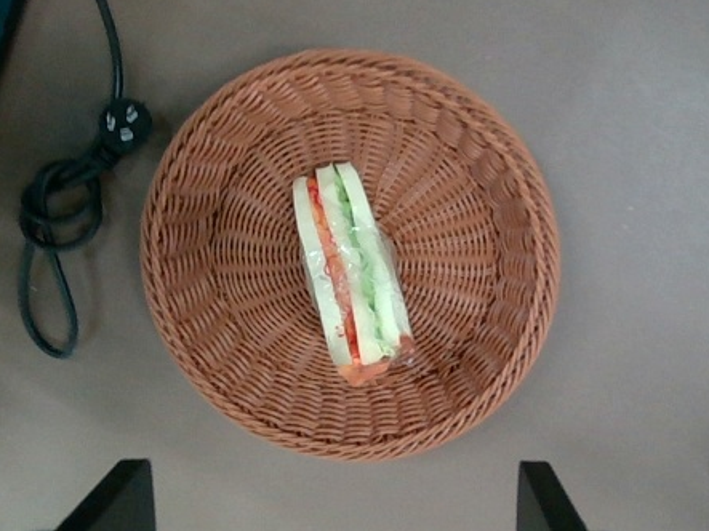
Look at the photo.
Question: Should the reddish-brown woven basket located at (509, 183) be moved right or left so that it lands in the horizontal middle of the photo?
Answer: left

Question: The reddish-brown woven basket located at (509, 183) is fixed in place; which horizontal direction should the sandwich be shifted to reach it?
Answer: right

Question: If the robot picked up the reddish-brown woven basket located at (509, 183) and carried it over to the sandwich, would it move up or down in the image?
Answer: down

